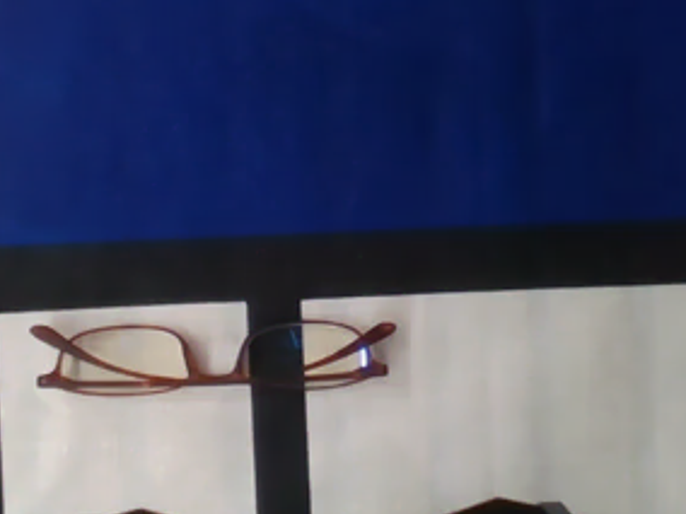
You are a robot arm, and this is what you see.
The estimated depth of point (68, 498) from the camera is 42.6 cm.
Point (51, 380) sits 41.5 cm from the camera.
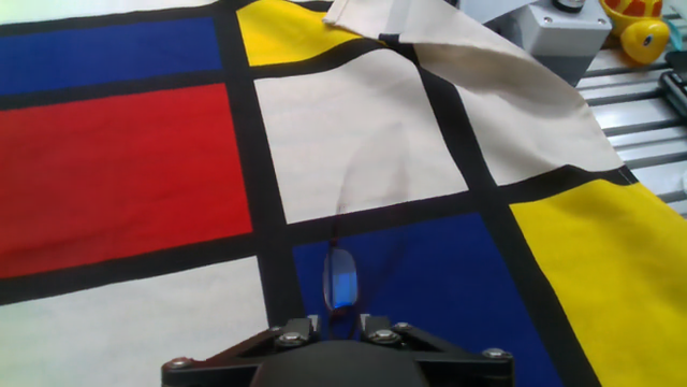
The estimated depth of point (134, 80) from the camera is 45.7 cm.
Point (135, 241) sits 36.2 cm from the camera.
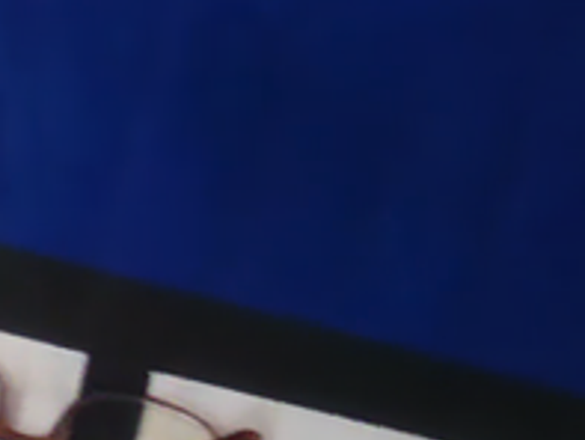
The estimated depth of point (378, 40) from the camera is 42.4 cm.
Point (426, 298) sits 43.0 cm from the camera.
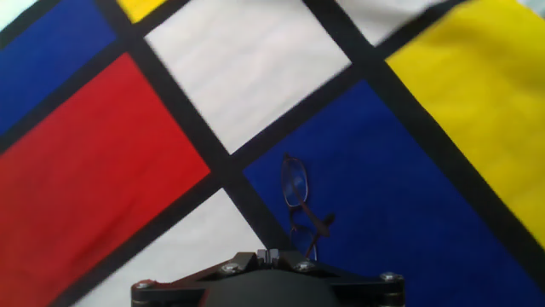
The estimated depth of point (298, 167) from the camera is 39.3 cm.
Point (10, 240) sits 43.0 cm from the camera.
